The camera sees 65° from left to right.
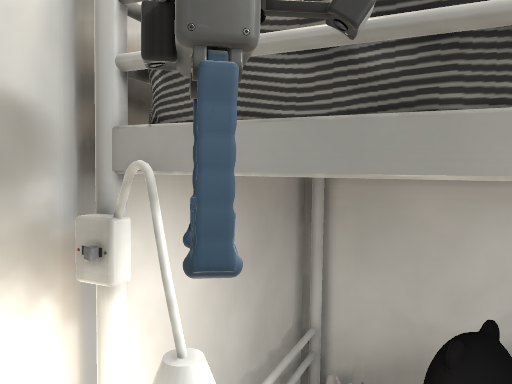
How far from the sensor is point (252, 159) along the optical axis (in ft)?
1.40

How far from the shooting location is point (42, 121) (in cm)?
50.2

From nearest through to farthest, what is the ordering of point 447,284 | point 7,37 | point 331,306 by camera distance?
point 7,37
point 447,284
point 331,306

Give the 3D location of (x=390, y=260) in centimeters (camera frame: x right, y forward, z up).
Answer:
(43.7, 131.8, -22.3)

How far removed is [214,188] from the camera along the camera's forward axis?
23.0cm

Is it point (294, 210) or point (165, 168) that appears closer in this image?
point (165, 168)

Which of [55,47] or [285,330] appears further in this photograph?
[285,330]

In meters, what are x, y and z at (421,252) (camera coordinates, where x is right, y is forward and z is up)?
(0.521, 1.277, -0.191)

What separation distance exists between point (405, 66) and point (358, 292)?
1094mm

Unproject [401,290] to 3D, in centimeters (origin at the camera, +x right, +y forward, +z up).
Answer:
(46.9, 130.8, -31.8)

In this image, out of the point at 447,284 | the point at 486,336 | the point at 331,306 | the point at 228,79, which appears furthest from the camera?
the point at 331,306

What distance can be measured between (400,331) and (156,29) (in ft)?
4.30

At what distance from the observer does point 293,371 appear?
4.582ft

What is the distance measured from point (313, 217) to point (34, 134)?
100.8cm

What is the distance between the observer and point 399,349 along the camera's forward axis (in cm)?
131.8

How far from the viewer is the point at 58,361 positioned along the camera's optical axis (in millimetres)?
535

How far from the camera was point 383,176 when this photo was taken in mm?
372

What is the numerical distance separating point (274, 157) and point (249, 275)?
687mm

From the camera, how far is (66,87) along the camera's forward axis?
1.744 feet

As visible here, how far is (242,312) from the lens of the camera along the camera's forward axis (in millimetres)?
1023

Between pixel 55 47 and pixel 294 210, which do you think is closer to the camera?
pixel 55 47

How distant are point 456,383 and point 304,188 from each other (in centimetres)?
73.9

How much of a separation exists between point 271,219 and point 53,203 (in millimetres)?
724
